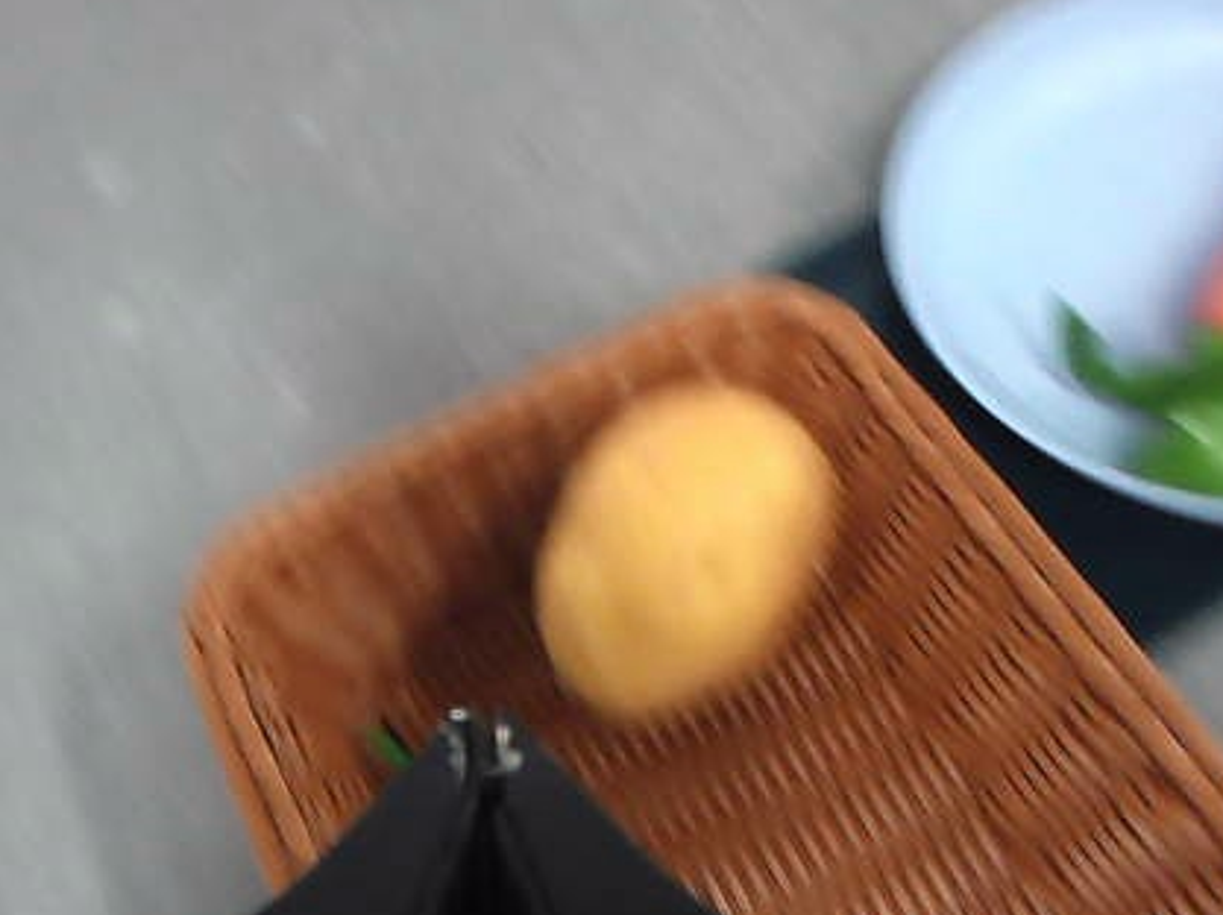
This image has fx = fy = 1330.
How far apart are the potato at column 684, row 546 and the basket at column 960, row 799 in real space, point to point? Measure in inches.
~3.8 in
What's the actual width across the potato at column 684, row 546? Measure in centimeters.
The potato at column 684, row 546: about 6.7 cm.
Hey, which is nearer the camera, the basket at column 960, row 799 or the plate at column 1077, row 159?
The basket, I think.
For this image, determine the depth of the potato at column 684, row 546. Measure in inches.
Somewhere near 12.7 in.
